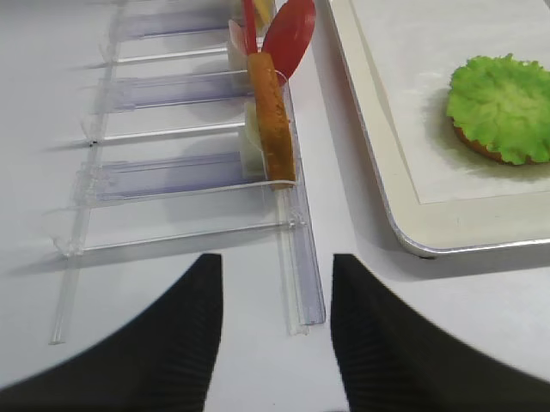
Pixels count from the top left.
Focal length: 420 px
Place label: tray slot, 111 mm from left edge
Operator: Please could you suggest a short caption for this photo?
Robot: Gripper facing a clear rack and tray
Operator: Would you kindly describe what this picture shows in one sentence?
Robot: Two dark gripper fingers point towards a clear rack holding a few colourful pieces, next to a pale tray with a green leafy item on a white surface.
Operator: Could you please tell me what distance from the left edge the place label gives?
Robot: 111 mm
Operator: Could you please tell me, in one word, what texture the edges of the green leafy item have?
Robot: Ruffled
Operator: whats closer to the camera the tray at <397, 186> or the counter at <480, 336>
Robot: The counter, I think.
